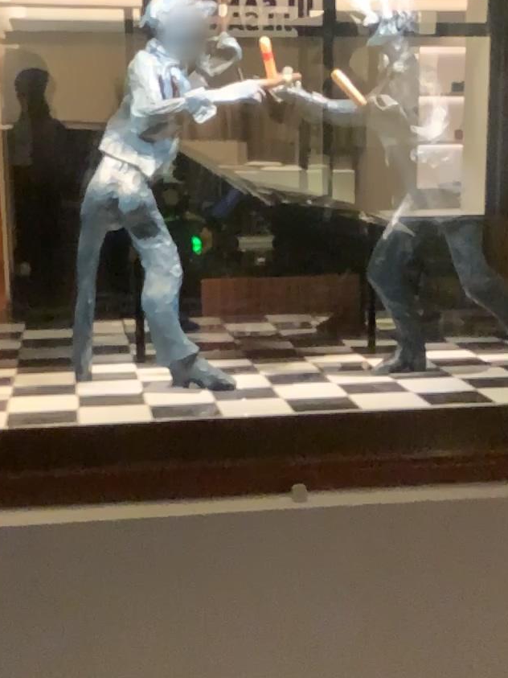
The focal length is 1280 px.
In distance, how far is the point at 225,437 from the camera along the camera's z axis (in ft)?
8.85

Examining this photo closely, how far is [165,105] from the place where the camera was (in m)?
2.61

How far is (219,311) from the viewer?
3751 millimetres

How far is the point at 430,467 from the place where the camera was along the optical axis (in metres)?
2.73

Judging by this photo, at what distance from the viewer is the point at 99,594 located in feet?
8.38

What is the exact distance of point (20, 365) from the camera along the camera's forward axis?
3060 millimetres

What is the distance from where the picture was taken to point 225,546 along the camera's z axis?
8.45 feet

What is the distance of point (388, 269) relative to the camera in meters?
3.05

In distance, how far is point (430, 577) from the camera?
2656mm
